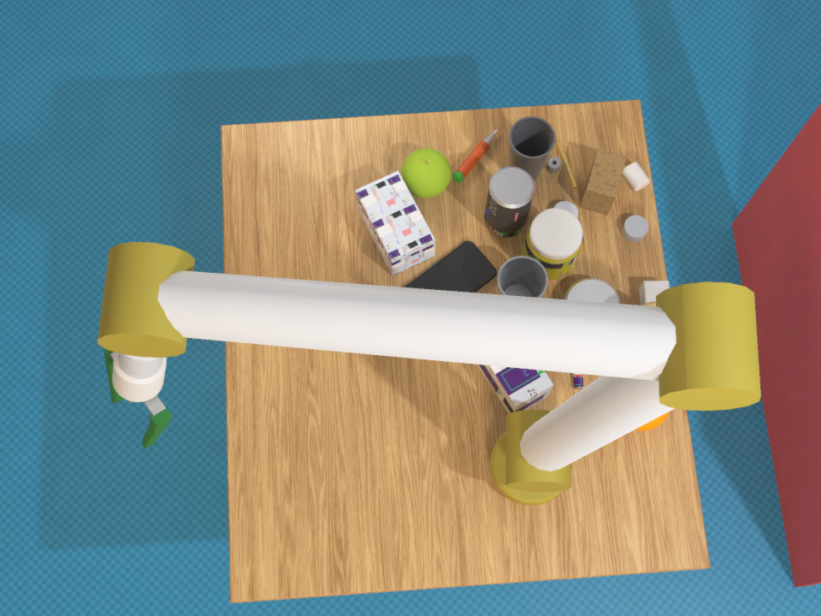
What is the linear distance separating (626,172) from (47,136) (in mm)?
1343

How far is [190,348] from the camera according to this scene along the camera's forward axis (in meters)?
2.262

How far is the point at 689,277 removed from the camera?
231.2cm

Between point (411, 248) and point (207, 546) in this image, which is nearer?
point (411, 248)

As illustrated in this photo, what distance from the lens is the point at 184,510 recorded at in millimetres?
2160

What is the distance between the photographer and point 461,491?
5.147 ft

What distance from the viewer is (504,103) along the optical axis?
2.437 meters

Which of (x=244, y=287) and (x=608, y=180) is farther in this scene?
(x=608, y=180)

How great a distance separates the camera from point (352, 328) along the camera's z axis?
1.025m

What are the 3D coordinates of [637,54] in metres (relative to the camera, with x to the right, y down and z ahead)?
(0.511, -0.571, 2.476)

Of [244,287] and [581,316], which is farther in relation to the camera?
[244,287]

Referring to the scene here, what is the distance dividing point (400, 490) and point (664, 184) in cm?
111.7

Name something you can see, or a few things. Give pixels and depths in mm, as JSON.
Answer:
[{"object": "cup", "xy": [530, 144], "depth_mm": 1691}]

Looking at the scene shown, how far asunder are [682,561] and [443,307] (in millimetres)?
729

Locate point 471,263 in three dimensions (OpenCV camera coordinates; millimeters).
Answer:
(93, -67, 1667)

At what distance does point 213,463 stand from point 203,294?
1188mm

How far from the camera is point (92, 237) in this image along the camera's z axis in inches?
92.03

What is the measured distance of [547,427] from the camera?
1325 millimetres
